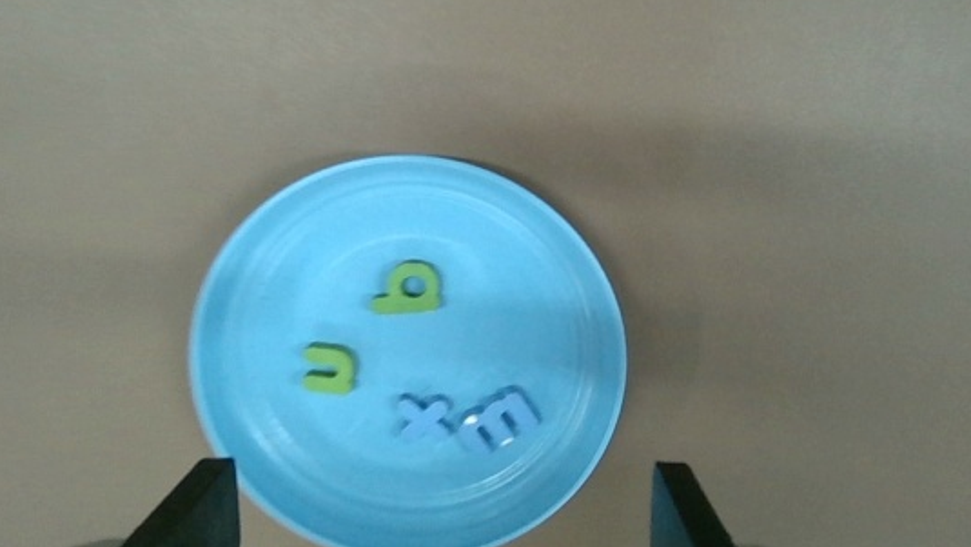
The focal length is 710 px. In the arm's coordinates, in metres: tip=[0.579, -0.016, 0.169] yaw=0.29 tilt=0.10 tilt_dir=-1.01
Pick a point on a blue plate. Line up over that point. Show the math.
Blue plate: at (407, 328)
Spot straight below the gripper: (457, 297)
Offset right in the image ≈ -0.025 m
Offset up in the image ≈ -0.014 m
Image right, in the arm's axes = (cos(yaw), sin(yaw)) = (cos(0.29), sin(0.29)) = (0.958, 0.286)
Image up, in the arm's axes = (-sin(yaw), cos(yaw)) = (-0.286, 0.958)
Move = offset right × image right + offset up × image up = -0.025 × (0.958, 0.286) + (-0.014) × (-0.286, 0.958) = (-0.020, -0.021) m
Target = tip + move = (0.579, -0.016) + (-0.020, -0.021) = (0.559, -0.037) m
Distance to move = √((-0.020)² + (-0.021)²) = 0.029 m
Lined up before the move (within 0.02 m)? 0.029 ≥ 0.02, so no
